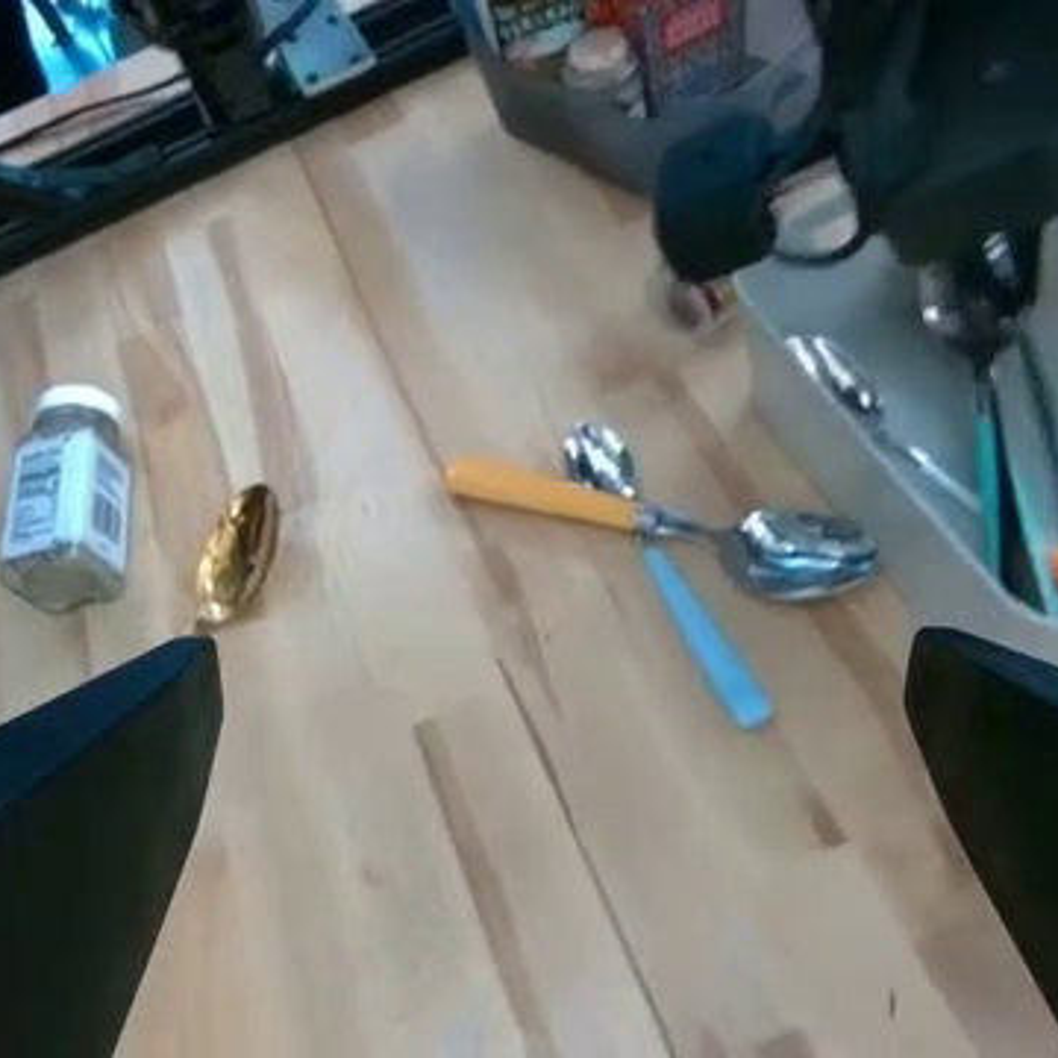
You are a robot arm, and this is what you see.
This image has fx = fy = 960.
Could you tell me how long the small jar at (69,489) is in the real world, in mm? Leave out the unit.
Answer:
115
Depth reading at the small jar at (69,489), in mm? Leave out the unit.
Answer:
452
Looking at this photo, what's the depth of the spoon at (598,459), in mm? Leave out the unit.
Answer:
422
